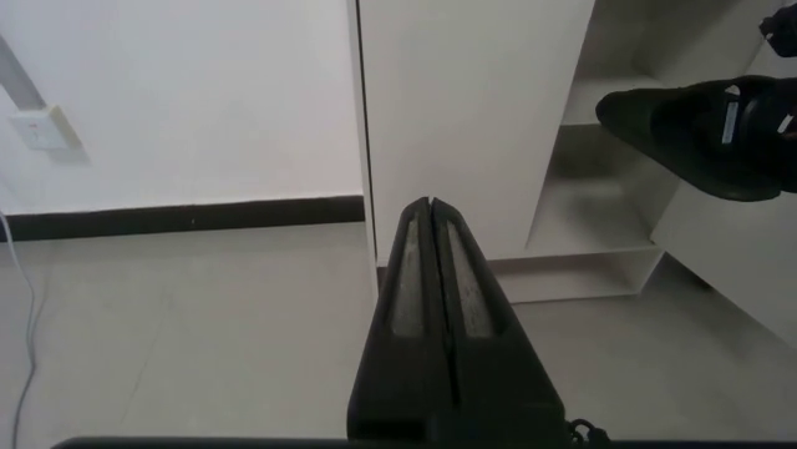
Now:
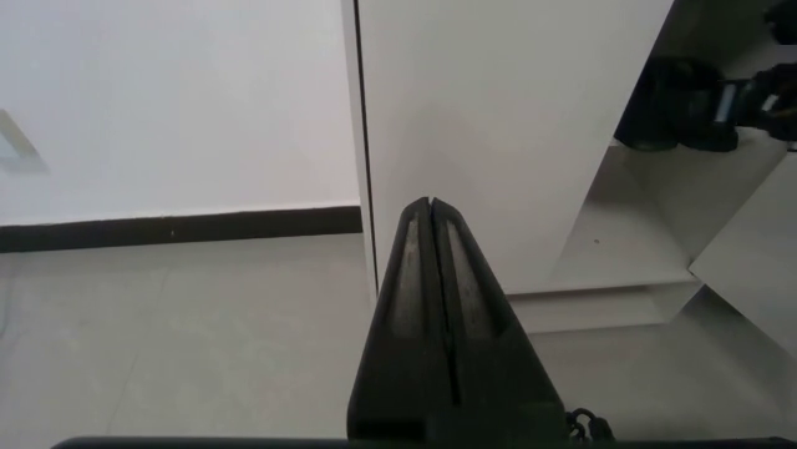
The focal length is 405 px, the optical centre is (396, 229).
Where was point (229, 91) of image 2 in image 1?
[250, 90]
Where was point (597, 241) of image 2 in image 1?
[568, 216]
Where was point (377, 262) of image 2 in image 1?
[376, 224]
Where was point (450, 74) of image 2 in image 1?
[430, 56]
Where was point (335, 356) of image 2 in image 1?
[339, 322]
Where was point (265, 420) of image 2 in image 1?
[278, 376]
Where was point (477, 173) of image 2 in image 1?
[456, 141]
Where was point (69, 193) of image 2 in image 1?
[105, 184]
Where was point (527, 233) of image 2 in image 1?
[501, 198]
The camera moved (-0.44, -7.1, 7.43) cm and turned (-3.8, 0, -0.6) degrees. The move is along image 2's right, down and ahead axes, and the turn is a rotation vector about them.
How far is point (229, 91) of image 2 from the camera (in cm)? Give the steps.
In image 1: (250, 90)
Lens distortion: small
Corrected for the turn = (250, 90) rotated by (3.8, 0, 0.6) degrees = (248, 58)
Disparity in y = 58 - 91 = -33 px
Pixels from centre = 58 - 229 = -171 px
Depth = (focal length * move down - pixels from centre * move ahead) / disparity = (405 * (-7.1) - (-171) * 7.43) / (-33) = (-2875.5 - (-1270.53)) / (-33) = -1604.97 / (-33) = 48.6 cm
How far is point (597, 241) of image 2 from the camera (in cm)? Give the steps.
In image 1: (568, 216)
Lens distortion: small
Corrected for the turn = (568, 216) rotated by (3.8, 0, 0.6) degrees = (569, 191)
Disparity in y = 191 - 241 = -50 px
Pixels from centre = 191 - 229 = -38 px
Depth = (focal length * move down - pixels from centre * move ahead) / disparity = (405 * (-7.1) - (-38) * 7.43) / (-50) = (-2875.5 - (-282.34)) / (-50) = -2593.16 / (-50) = 51.9 cm
